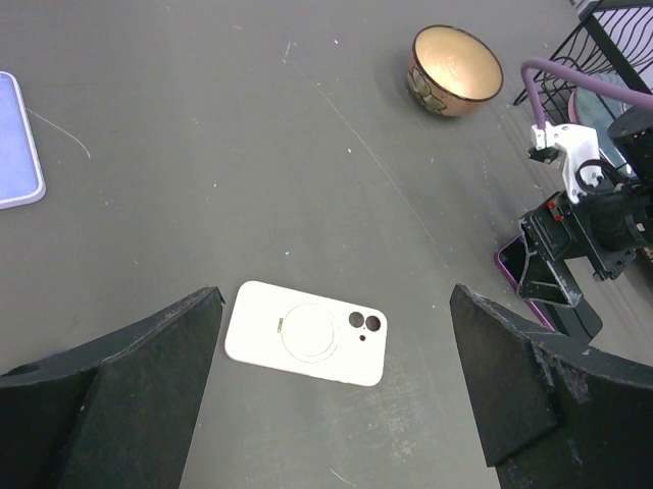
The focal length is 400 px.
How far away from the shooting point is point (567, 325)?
1.525 feet

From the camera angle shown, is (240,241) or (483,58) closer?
(240,241)

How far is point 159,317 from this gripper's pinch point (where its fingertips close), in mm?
62

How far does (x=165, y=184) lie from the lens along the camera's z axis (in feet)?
1.345

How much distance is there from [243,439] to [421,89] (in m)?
0.450

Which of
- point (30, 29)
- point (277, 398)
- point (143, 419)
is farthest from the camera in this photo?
point (30, 29)

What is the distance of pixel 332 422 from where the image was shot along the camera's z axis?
362mm

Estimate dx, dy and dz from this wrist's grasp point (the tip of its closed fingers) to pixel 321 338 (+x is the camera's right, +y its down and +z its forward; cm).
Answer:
(-1.0, 7.1, 23.4)

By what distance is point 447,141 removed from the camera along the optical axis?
0.540 m

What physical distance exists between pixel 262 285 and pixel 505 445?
307mm

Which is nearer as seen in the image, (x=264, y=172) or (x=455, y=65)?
(x=264, y=172)

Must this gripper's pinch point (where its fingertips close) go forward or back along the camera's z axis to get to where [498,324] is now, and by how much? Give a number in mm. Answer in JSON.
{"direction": "back", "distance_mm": 44}

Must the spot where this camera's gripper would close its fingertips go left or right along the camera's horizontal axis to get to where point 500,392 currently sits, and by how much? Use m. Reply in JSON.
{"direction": "right", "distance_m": 0.043}

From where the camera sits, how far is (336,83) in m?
0.529

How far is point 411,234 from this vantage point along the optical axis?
1.524 ft

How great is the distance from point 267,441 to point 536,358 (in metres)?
0.312

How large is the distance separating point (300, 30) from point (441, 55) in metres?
0.199

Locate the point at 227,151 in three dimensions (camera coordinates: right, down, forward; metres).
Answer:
(-0.117, -0.105, 0.444)

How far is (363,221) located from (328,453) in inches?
9.42

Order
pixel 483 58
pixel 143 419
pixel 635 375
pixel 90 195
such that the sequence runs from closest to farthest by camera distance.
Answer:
pixel 635 375 → pixel 143 419 → pixel 90 195 → pixel 483 58

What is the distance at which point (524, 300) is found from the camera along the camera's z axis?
1.539 feet

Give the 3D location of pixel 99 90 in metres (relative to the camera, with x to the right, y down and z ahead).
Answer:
(-0.255, -0.171, 0.433)

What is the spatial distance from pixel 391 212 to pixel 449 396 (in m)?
0.210

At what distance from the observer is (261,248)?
41.0cm

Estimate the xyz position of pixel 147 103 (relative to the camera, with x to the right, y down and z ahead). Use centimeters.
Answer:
(-20.6, -15.9, 44.2)

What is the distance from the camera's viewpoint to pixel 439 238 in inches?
18.61

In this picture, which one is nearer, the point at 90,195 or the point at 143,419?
the point at 143,419
